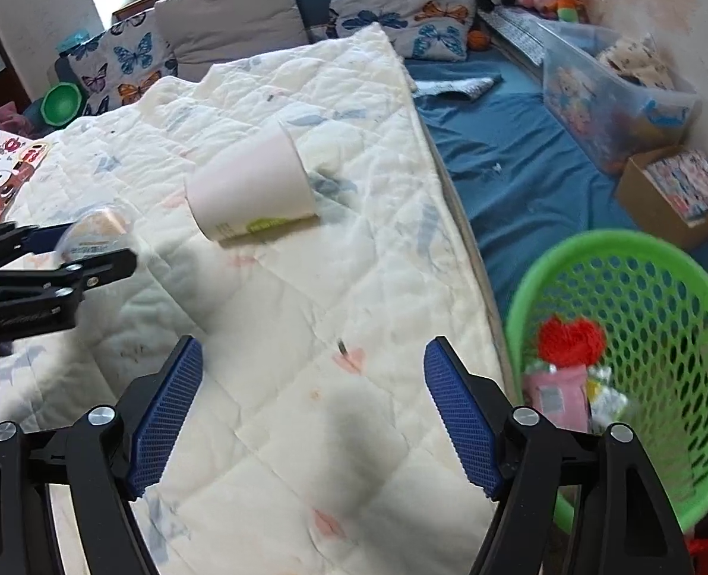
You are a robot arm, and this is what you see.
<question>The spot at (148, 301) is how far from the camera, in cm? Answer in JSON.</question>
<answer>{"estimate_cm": 24.4}</answer>
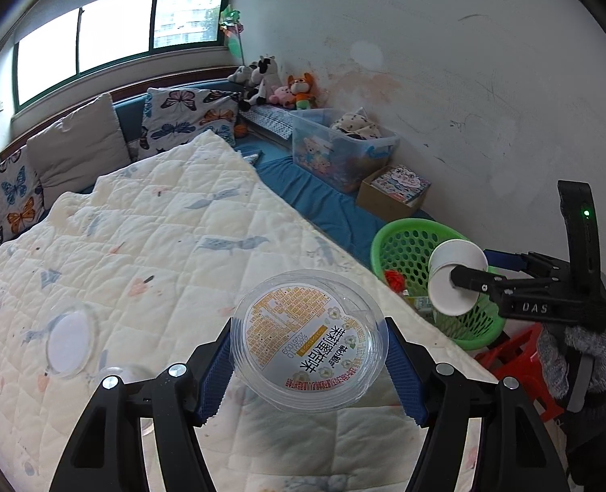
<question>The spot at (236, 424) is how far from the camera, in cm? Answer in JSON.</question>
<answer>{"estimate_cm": 15.4}</answer>
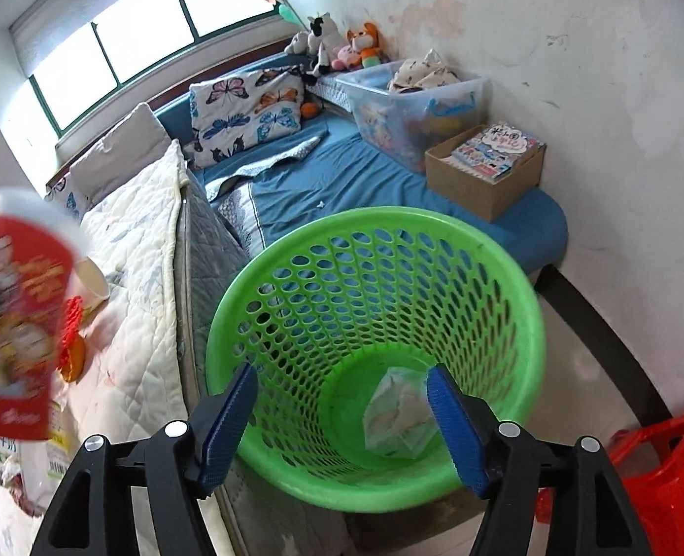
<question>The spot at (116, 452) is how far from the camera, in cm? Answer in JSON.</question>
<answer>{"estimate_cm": 6.0}</answer>
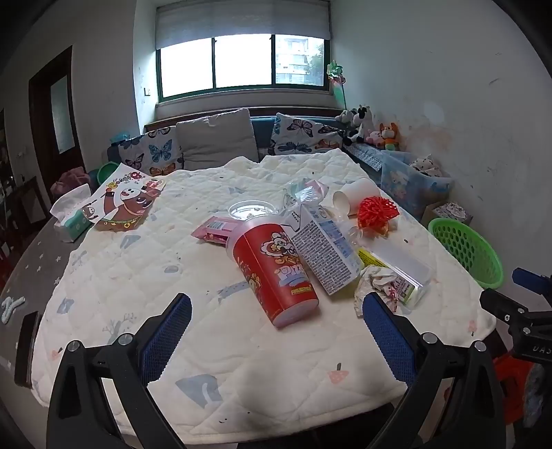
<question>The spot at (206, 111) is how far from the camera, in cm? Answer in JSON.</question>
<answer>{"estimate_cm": 197.8}</answer>
